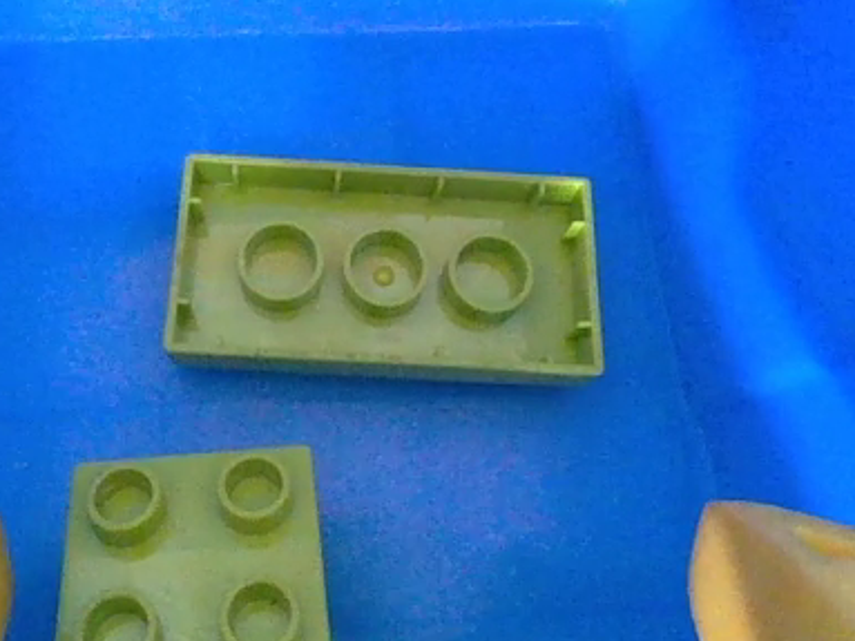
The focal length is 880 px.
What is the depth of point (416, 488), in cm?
13.5
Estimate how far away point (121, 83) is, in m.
0.159
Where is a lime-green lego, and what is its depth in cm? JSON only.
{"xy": [193, 628], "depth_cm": 10.5}
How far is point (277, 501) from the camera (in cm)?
10.9
